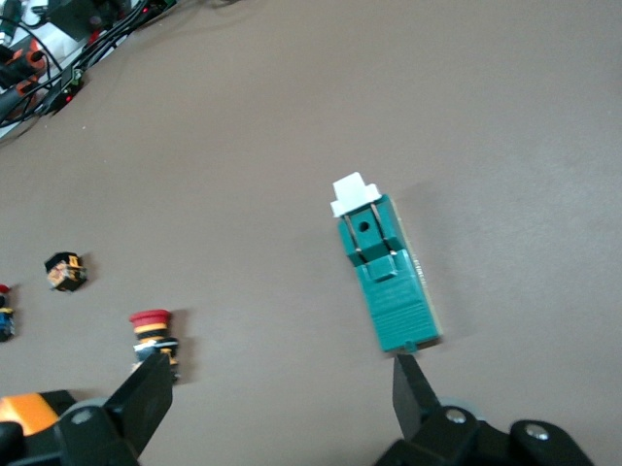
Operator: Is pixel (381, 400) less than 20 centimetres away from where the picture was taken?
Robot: no
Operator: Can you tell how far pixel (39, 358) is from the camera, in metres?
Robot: ~0.488 metres
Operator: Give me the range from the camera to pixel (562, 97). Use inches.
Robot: ~11.4 inches
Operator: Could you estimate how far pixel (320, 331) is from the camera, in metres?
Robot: ~0.331 metres
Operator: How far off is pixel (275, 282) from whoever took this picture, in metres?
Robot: ~0.362 metres
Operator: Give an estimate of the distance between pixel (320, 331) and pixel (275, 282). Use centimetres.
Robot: ~6.6 centimetres
